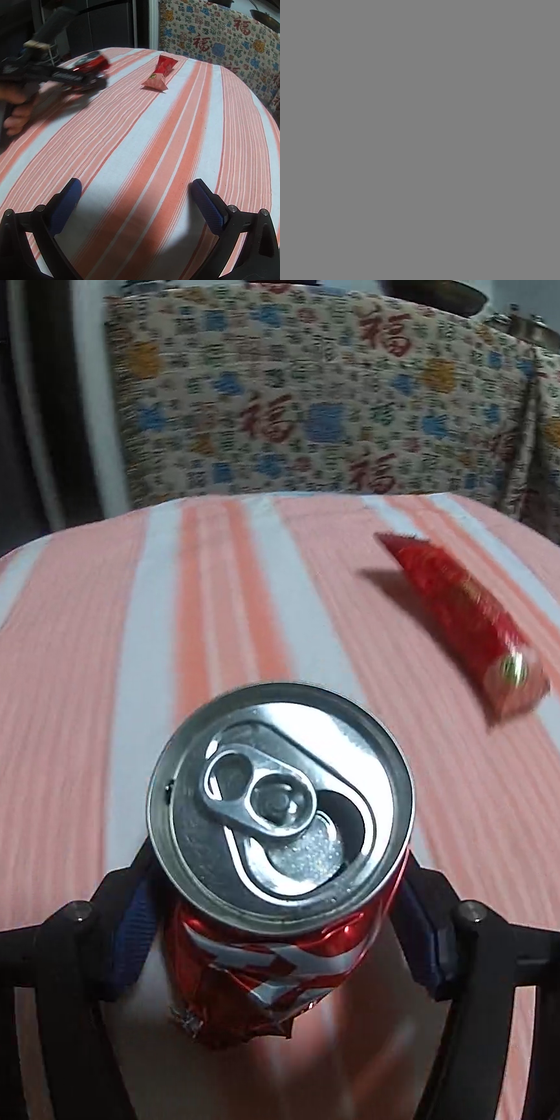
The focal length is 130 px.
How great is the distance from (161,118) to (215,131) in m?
0.073

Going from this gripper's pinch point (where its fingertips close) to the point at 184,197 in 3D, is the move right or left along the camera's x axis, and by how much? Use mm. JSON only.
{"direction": "right", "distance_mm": 42}

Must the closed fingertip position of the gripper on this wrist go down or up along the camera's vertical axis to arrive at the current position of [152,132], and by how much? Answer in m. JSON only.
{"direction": "up", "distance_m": 0.048}

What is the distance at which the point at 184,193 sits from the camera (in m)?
0.106

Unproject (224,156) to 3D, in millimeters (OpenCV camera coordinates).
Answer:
(95, 18, 128)

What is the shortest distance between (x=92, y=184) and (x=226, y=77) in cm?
37.4

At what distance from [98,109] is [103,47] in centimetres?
116.3

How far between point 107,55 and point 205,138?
0.381 m

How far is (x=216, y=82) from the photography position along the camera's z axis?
0.807ft

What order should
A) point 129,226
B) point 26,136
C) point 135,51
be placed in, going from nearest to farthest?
point 129,226 < point 26,136 < point 135,51

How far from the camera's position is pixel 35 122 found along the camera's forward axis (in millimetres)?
167

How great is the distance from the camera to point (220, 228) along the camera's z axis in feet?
0.184

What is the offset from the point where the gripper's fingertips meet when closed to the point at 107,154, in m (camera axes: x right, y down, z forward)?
(-0.029, -0.025, 0.002)

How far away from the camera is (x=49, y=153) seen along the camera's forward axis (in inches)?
5.12

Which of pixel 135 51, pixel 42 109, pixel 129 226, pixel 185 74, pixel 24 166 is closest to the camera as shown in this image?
pixel 129 226

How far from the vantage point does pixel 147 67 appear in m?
0.281

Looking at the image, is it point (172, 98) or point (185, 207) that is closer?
point (185, 207)

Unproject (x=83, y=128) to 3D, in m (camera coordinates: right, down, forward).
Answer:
(-0.069, -0.014, 0.153)

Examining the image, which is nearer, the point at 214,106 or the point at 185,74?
the point at 214,106

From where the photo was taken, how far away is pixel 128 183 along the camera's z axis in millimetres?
112

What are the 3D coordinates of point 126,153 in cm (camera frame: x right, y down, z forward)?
(-1.4, 1.3, 13.2)

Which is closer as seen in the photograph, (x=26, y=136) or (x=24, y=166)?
(x=24, y=166)

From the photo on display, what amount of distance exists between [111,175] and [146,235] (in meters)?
0.062

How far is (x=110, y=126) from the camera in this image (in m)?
0.155

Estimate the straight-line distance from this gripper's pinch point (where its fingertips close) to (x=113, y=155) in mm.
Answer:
33

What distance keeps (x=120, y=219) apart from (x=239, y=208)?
113 millimetres

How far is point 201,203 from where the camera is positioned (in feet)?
0.279
